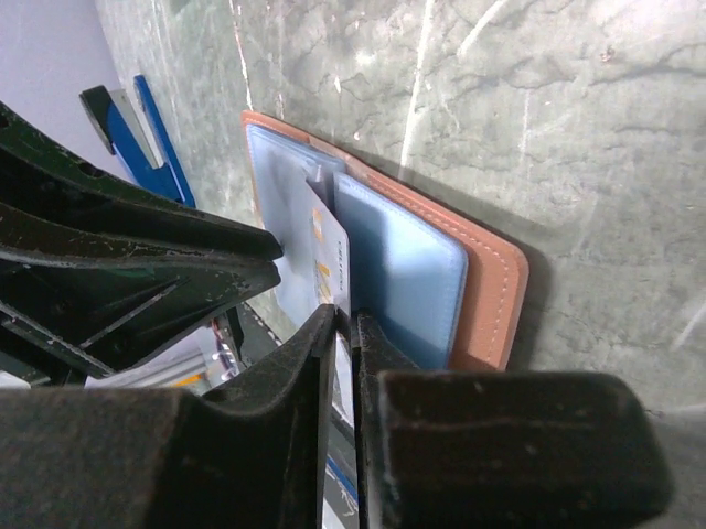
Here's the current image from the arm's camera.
lateral delta fingertips to the VIP card near <329, 259>
Give it in mm.
8 mm to the left
how far do I still have to push forward to be even with the VIP card near <329, 259>
Give it in mm.
about 13 mm
